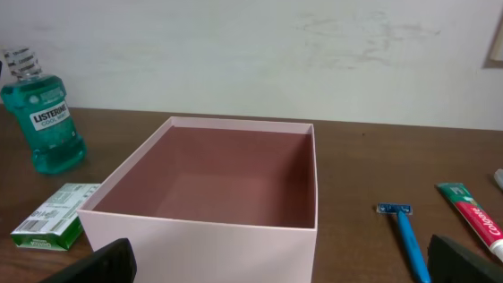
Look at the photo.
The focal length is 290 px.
Input: After mirroring the image horizontally, which of the two has the larger x coordinate, the green mouthwash bottle near (32, 96) or the toothpaste tube near (454, 192)?
Output: the green mouthwash bottle
Input: Suppose the wrist-camera picture is spun 180 degrees. Of the toothpaste tube near (454, 192) or the green mouthwash bottle near (32, 96), which ends up closer to the image's bottom?
Output: the green mouthwash bottle
Input: In 'from the camera, the green mouthwash bottle near (32, 96) is on the ___ of the toothpaste tube near (454, 192)', which option is incorrect, left or right?
Output: right
